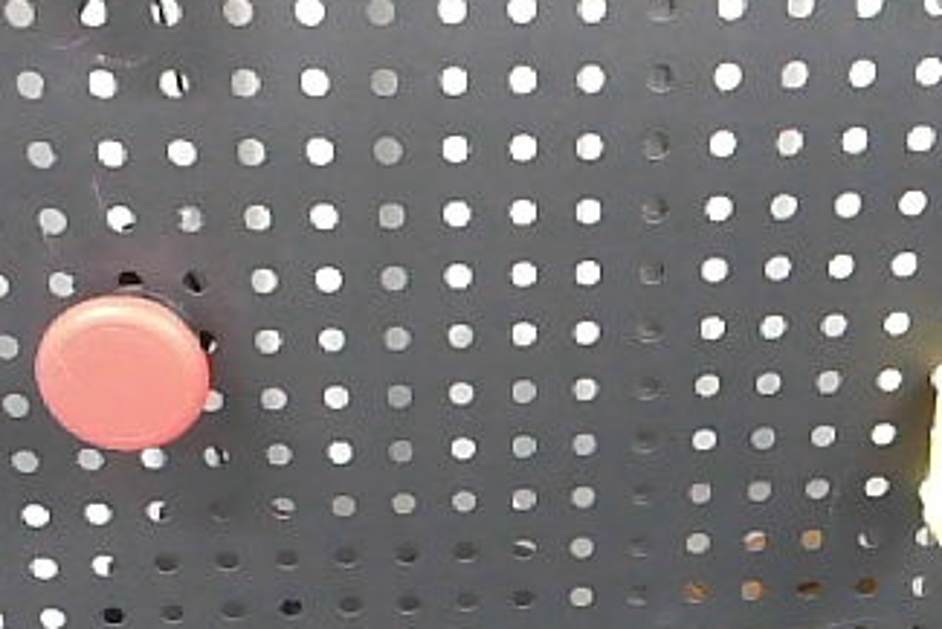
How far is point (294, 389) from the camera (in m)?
0.36
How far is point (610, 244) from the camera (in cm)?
34.7
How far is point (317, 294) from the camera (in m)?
0.35
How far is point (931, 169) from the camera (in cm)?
34.4
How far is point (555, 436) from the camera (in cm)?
37.0
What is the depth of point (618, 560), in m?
0.39
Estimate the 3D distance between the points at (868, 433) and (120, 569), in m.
0.20
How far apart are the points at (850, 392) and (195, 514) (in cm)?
17.3
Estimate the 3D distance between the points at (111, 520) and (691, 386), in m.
0.15
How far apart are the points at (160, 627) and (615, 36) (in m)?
0.20
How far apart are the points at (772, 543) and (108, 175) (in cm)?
19.5
